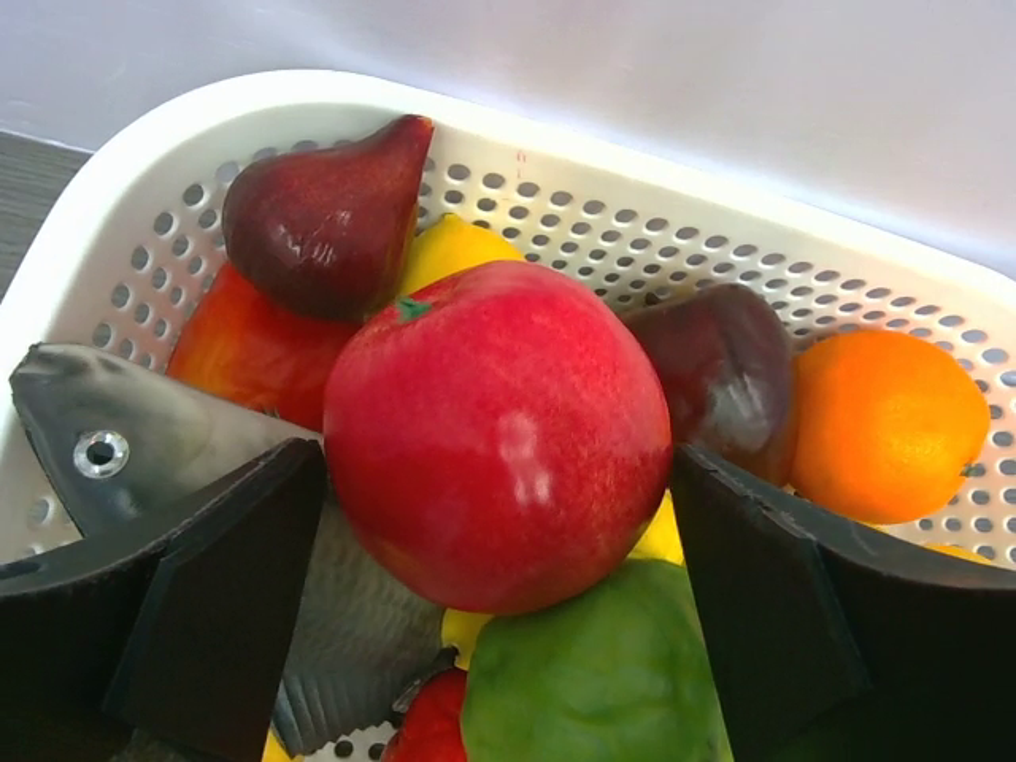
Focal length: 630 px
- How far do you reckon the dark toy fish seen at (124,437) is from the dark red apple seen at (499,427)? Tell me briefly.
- Best guess: 8.1 cm.
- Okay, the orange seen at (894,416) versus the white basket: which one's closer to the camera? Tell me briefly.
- The white basket is closest.
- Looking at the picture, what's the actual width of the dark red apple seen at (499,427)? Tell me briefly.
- Best guess: 7.4 cm.
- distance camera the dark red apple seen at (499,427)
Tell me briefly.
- Depth: 11.7 cm.
